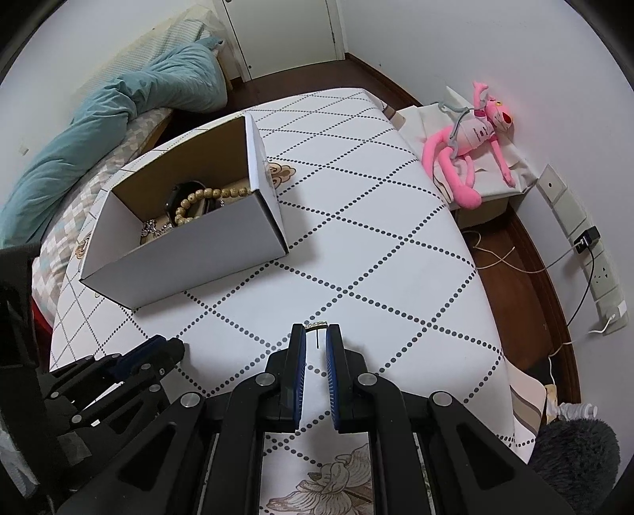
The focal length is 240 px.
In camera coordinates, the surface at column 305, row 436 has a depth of 0.128 metres.
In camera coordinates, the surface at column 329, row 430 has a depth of 0.128 metres.
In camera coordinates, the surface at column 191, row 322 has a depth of 0.178 metres.
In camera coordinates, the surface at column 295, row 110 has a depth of 0.307 metres.
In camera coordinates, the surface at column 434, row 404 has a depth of 0.061 metres.
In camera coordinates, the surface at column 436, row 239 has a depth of 0.173 metres.
